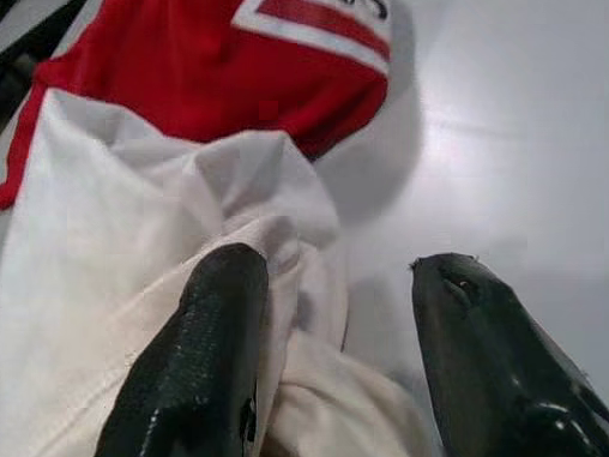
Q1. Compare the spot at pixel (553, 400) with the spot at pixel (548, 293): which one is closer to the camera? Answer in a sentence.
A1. Of the spot at pixel (553, 400) and the spot at pixel (548, 293), nearest the camera position is the spot at pixel (553, 400).

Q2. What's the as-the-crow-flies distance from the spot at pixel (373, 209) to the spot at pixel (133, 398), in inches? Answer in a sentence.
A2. The segment joining the spot at pixel (373, 209) and the spot at pixel (133, 398) has a length of 5.5 in.

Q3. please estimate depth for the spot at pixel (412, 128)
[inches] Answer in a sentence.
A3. The camera is separated from the spot at pixel (412, 128) by 7.8 in.

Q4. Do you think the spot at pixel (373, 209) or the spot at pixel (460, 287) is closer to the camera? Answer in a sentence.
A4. Of the spot at pixel (373, 209) and the spot at pixel (460, 287), the one in front from the camera's view is the spot at pixel (460, 287).

